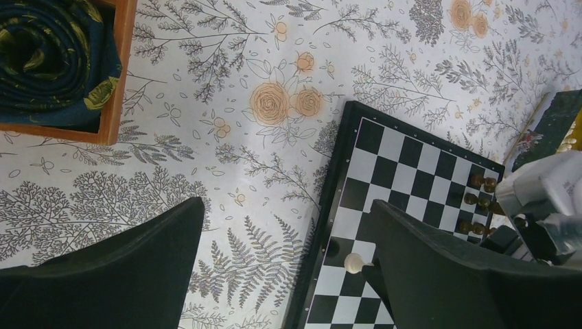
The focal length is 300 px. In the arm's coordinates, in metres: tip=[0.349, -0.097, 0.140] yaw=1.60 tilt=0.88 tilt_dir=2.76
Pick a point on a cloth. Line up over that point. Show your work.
Cloth: pixel (59, 57)
Going straight down, the gripper lands at: (226, 176)
Offset right in the image: about -0.112 m
Offset up in the image: about 0.083 m
Image right, in the arm's axes = (cos(yaw), sin(yaw)) = (cos(1.60), sin(1.60)) = (-0.029, 1.000)
Image up, in the arm's axes = (-sin(yaw), cos(yaw)) = (-1.000, -0.029)
Move = offset right * image right + offset up * image up = -0.112 * (-0.029, 1.000) + 0.083 * (-1.000, -0.029) = (-0.080, -0.114) m
Goal = tip + move = (0.349, -0.097) + (-0.080, -0.114) = (0.269, -0.211) m
Distance to move = sqrt((-0.080)^2 + (-0.114)^2) = 0.139 m
Already lined up (within 0.02 m)? 0.139 >= 0.02, so no
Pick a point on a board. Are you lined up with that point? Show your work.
Board: pixel (394, 164)
Going straight down, the gripper lands at: (226, 176)
Offset right in the image: about 0.185 m
Offset up in the image: about 0.007 m
Image right, in the arm's axes = (cos(yaw), sin(yaw)) = (cos(1.60), sin(1.60)) = (-0.029, 1.000)
Image up, in the arm's axes = (-sin(yaw), cos(yaw)) = (-1.000, -0.029)
Move = offset right * image right + offset up * image up = 0.185 * (-0.029, 1.000) + 0.007 * (-1.000, -0.029) = (-0.012, 0.185) m
Goal = tip + move = (0.349, -0.097) + (-0.012, 0.185) = (0.337, 0.088) m
Distance to move = sqrt((-0.012)^2 + 0.185^2) = 0.185 m
Lined up (within 0.02 m)? 0.185 >= 0.02, so no
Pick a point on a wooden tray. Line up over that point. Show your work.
Wooden tray: pixel (103, 137)
Going straight down, the gripper lands at: (226, 176)
Offset right in the image: about -0.088 m
Offset up in the image: about 0.035 m
Image right, in the arm's axes = (cos(yaw), sin(yaw)) = (cos(1.60), sin(1.60)) = (-0.029, 1.000)
Image up, in the arm's axes = (-sin(yaw), cos(yaw)) = (-1.000, -0.029)
Move = offset right * image right + offset up * image up = -0.088 * (-0.029, 1.000) + 0.035 * (-1.000, -0.029) = (-0.032, -0.089) m
Goal = tip + move = (0.349, -0.097) + (-0.032, -0.089) = (0.317, -0.186) m
Distance to move = sqrt((-0.032)^2 + (-0.089)^2) = 0.095 m
Already lined up (within 0.02 m)? 0.095 >= 0.02, so no
